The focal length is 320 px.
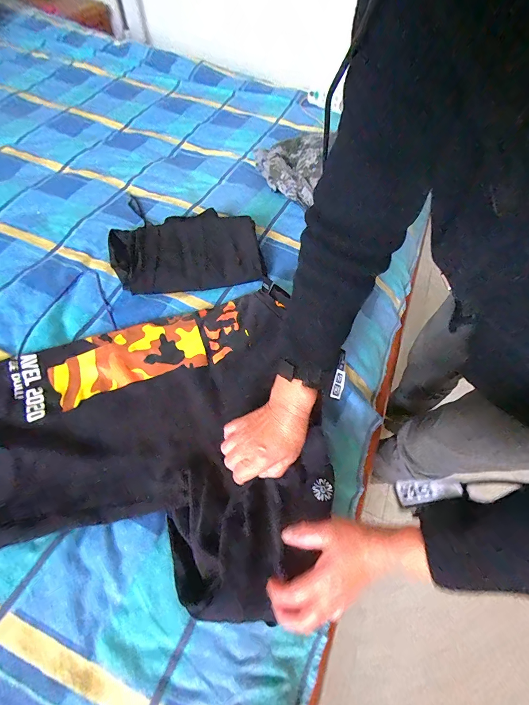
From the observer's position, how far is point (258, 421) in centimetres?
40.8

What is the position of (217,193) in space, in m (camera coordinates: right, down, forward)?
(-0.120, -0.406, 0.816)

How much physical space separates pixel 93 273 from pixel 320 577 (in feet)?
2.05

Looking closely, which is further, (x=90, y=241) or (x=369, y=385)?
(x=90, y=241)

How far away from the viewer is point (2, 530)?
1.242ft

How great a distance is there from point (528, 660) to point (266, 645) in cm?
86.8

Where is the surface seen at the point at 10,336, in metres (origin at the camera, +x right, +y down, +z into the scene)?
(-0.435, -0.027, 0.549)

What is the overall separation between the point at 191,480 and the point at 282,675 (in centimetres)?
26.2

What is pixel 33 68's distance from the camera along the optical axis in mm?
971

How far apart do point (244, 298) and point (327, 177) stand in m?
0.30

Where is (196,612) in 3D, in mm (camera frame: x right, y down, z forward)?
(-73, 280, 345)

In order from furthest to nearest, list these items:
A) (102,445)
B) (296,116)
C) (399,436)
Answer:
1. (296,116)
2. (399,436)
3. (102,445)

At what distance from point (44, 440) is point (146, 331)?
21.4 cm

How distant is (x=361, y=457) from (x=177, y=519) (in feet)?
1.03

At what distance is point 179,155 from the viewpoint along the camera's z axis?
892 mm

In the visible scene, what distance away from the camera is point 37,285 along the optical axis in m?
0.61

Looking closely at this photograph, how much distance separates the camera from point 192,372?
20.62 inches

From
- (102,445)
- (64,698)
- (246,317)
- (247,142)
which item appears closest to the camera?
(64,698)

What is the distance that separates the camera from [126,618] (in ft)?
1.19

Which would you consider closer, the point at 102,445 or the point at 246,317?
the point at 102,445

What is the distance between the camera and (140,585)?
0.38 metres

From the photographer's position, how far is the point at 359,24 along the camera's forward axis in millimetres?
223

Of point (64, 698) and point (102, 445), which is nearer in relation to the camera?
point (64, 698)
